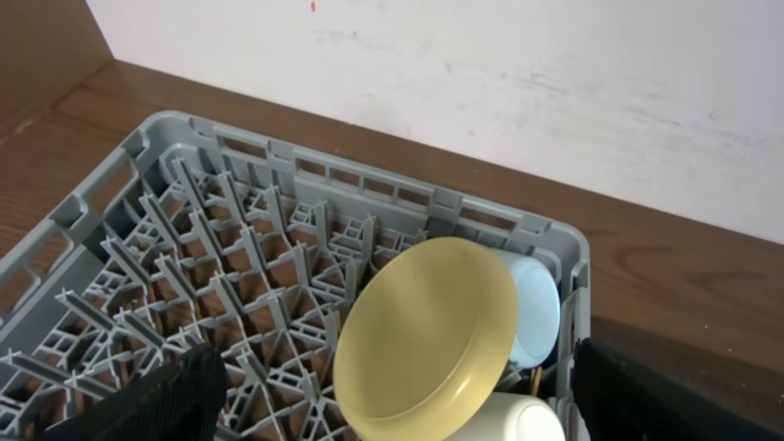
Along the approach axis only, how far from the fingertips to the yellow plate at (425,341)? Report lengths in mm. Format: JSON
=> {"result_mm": 155}
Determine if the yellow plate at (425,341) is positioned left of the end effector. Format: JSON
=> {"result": false}
